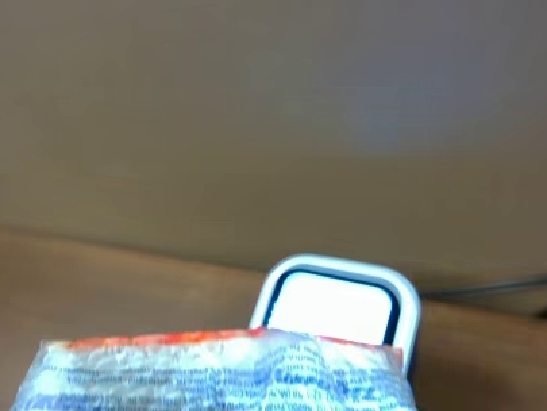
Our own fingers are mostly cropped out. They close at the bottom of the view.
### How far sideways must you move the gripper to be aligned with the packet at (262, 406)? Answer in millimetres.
right: 6mm

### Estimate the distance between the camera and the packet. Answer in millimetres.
61mm

